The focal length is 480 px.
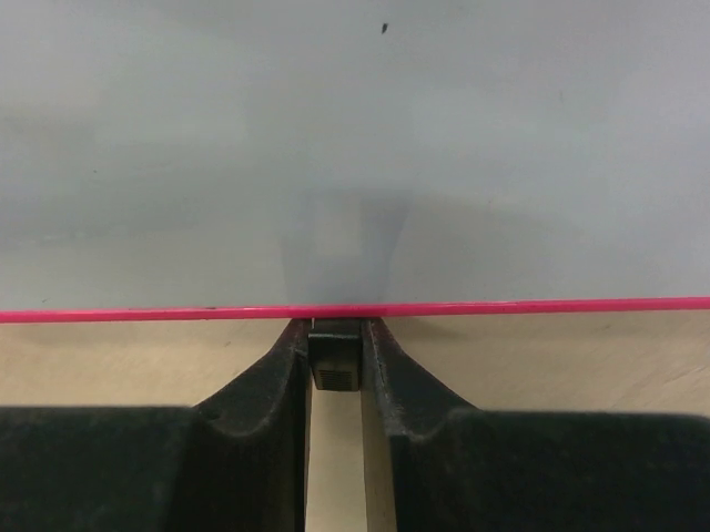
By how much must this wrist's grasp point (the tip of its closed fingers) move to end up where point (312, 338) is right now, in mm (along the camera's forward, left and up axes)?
(-29, 5, 0)

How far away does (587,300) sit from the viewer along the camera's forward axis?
0.521 feet

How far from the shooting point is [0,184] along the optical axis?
15.8cm

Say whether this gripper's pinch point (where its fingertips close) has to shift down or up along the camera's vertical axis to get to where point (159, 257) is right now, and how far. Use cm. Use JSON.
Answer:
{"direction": "up", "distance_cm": 2.1}

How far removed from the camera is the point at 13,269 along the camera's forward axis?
16.3 cm

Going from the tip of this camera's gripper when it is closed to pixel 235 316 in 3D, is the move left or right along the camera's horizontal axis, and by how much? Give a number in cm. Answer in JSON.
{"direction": "left", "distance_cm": 3.5}

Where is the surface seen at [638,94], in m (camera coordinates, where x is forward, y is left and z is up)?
(0.149, -0.086, 0.052)

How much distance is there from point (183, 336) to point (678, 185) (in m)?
0.168

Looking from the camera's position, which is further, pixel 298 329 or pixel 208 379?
pixel 208 379

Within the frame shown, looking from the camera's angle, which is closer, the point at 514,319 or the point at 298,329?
the point at 298,329

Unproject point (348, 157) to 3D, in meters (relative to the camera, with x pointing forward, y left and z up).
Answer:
(0.153, 0.002, 0.034)

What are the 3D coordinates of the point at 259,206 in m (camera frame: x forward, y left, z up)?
(0.156, 0.031, 0.019)

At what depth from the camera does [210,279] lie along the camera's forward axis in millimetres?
161

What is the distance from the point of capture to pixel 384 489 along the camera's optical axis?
2.54 inches

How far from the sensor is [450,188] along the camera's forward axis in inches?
6.09

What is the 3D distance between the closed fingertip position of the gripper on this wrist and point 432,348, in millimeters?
35

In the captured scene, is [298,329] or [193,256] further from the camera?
[193,256]

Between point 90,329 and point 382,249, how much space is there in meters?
0.105

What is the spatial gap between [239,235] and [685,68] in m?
0.147

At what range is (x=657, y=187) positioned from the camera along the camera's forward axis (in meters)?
0.153

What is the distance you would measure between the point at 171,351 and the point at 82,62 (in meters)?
0.099

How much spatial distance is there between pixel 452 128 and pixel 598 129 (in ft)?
0.148

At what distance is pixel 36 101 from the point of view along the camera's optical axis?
6.06 inches

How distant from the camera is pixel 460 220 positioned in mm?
156

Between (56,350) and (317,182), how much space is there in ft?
0.358
